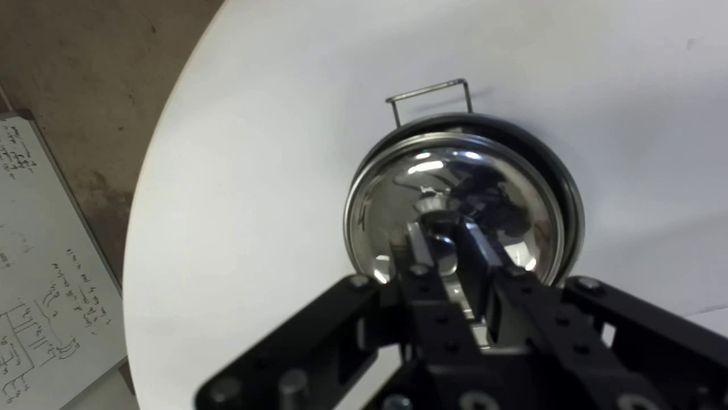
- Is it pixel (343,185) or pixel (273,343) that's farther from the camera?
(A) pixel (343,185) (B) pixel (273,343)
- A
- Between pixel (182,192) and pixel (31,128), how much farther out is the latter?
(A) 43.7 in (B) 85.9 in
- A
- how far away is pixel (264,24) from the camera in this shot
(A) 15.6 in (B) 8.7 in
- B
